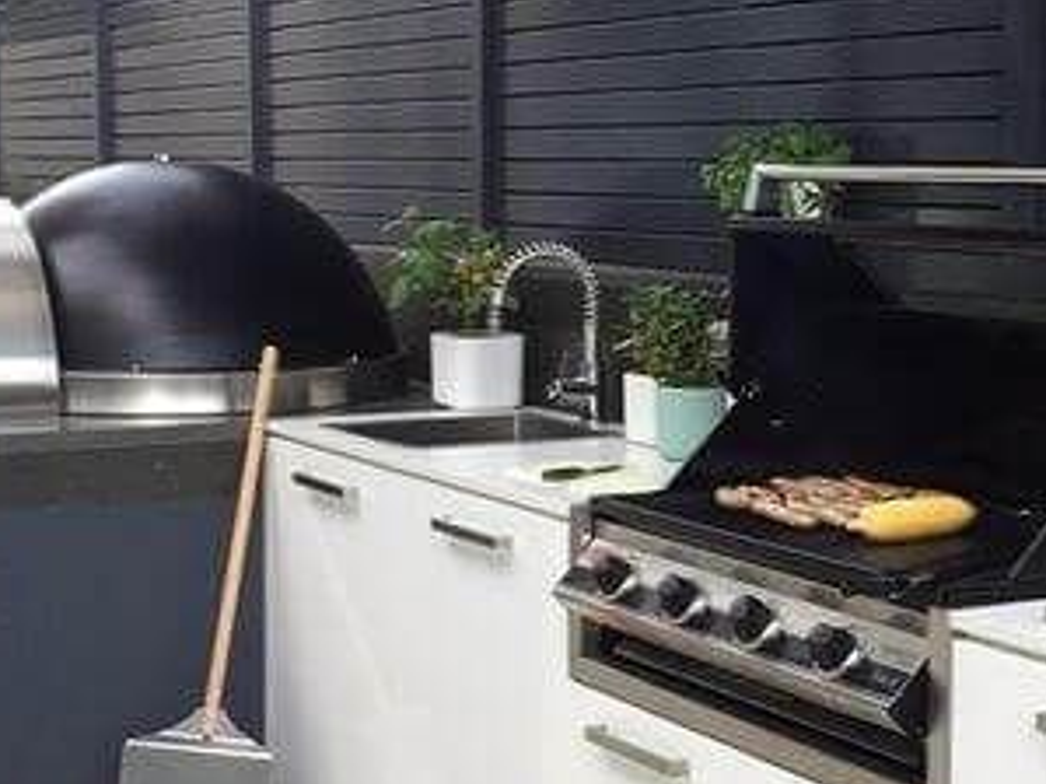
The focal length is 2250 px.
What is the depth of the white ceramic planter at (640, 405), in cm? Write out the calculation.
Opposite edges: (639, 372), (640, 446)
Real size ≈ 13.4 cm
Apparent size = √((640 − 639)² + (446 − 372)²) = 74 px
Depth = focal length × real size / apparent size = 2250 × 13.4 / 74 = 407.4 cm
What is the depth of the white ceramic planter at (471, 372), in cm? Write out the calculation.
Opposite edges: (429, 371), (525, 371)
Real size ≈ 20.0 cm
Apparent size = 525 − 429 = 96 px
Depth = focal length × real size / apparent size = 2250 × 20.0 / 96 = 468.8 cm
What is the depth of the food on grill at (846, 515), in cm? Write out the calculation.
Opposite edges: (719, 487), (970, 526)
Real size ≈ 35.2 cm
Apparent size = √((970 − 719)² + (526 − 487)²) = 254 px
Depth = focal length × real size / apparent size = 2250 × 35.2 / 254 = 311.8 cm
